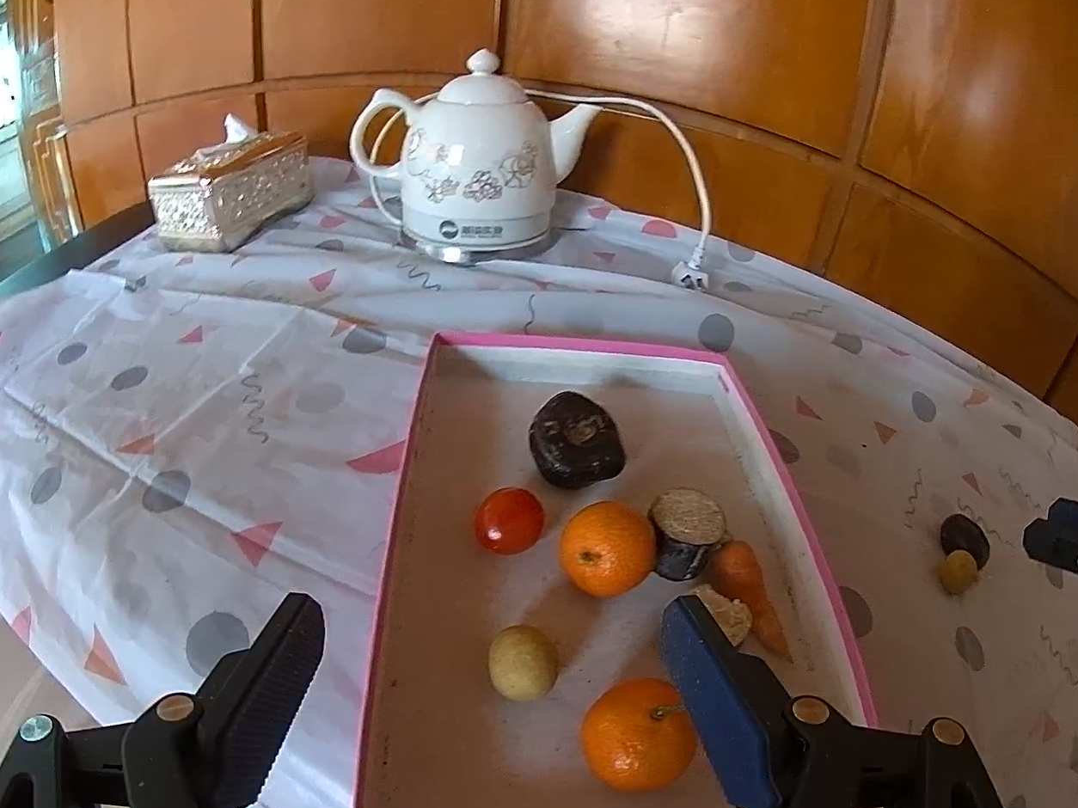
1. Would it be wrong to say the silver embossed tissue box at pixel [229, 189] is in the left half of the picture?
no
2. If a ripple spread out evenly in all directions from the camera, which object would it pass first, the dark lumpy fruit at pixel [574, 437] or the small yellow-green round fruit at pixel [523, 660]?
the small yellow-green round fruit
